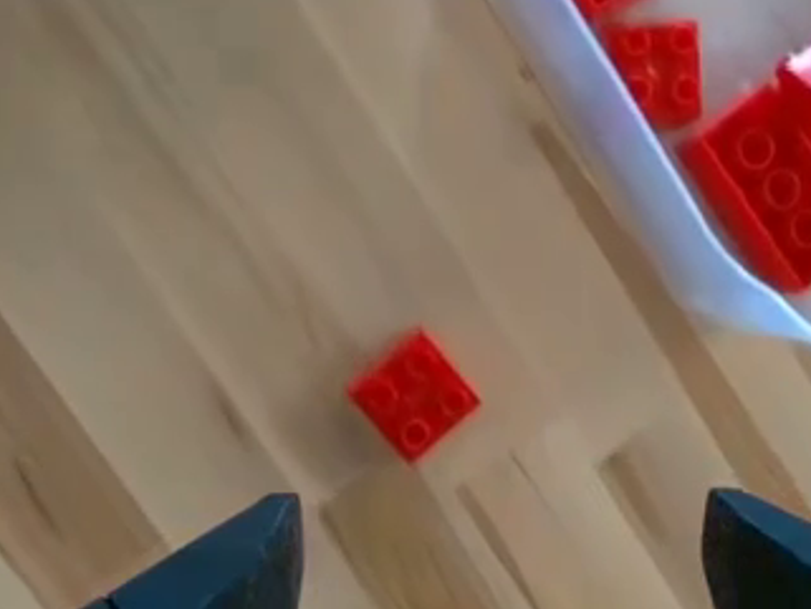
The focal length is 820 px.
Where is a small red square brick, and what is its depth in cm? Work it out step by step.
Location: (418, 400)
Endpoints: (377, 428), (453, 361)
Span in pixels = sqrt((453 - 377)^2 + (428 - 361)^2) = 101 px
Physical span ≈ 3.3 cm
Distance from the camera = focal length * physical span / span in pixels = 820 * 3.3 / 101 = 26.8 cm
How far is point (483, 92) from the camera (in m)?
0.279
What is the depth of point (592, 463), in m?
0.292
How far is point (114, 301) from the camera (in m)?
0.260
